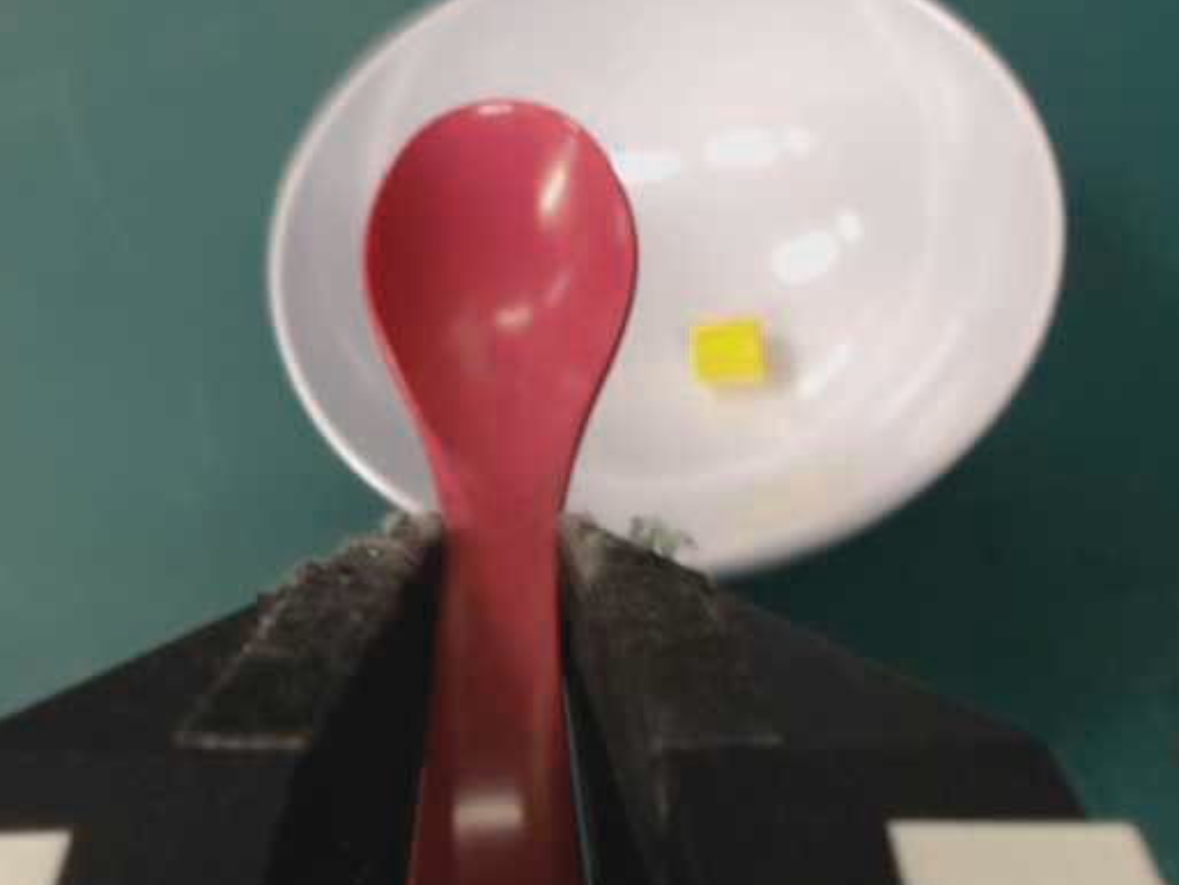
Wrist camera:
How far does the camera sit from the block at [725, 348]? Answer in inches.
13.3 in.
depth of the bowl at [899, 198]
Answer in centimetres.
33.2 cm.
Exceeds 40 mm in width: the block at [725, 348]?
No.
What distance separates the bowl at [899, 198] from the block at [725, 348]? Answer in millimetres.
51 mm.
